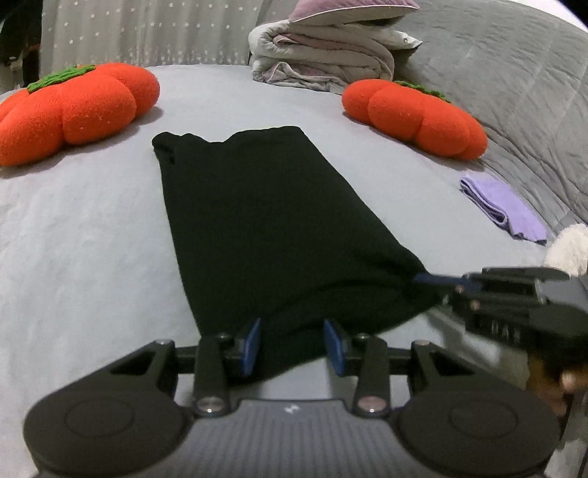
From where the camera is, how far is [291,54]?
28.41 inches

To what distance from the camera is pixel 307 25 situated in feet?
2.12

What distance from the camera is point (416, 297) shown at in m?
0.20

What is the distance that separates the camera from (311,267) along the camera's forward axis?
196 mm

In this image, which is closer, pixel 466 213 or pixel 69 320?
pixel 69 320

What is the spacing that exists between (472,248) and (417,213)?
0.285 feet

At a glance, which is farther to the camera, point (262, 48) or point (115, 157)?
point (262, 48)

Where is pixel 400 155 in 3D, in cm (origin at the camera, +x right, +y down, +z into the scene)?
(20.7, -19.5, 46.4)

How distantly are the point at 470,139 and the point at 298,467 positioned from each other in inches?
25.95

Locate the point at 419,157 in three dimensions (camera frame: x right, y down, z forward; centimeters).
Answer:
(26.2, -20.7, 49.0)

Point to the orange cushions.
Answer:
(74,107)

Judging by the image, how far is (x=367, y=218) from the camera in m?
0.26

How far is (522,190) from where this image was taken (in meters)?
0.48

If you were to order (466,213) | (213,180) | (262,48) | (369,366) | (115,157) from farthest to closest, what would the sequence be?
(262,48) > (466,213) > (115,157) > (213,180) > (369,366)

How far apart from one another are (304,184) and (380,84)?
0.45 m

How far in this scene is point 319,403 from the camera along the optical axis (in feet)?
0.20

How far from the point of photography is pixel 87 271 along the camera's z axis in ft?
0.54

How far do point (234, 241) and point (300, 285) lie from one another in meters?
0.06
